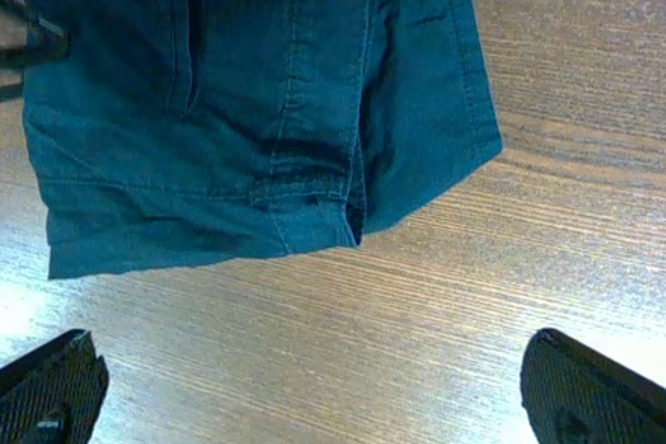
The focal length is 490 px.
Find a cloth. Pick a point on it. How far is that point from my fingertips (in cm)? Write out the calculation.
Where the fingertips would meet: at (308, 356), depth ≈ 9.5 cm
Cloth: at (259, 115), depth ≈ 26.0 cm
Forward = object depth - fingertip depth = 26.0 - 9.5 = 16.5 cm
Right of the fingertips ≈ -2.7 cm
Down from the fingertips ≈ -6.7 cm
Total distance = √(forward² + right² + down²) = √(16.5² + (-2.7)² + (-6.7)²) = 18.0 cm
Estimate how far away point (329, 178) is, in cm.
23.7
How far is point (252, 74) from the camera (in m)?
0.26
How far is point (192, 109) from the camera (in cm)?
26.8
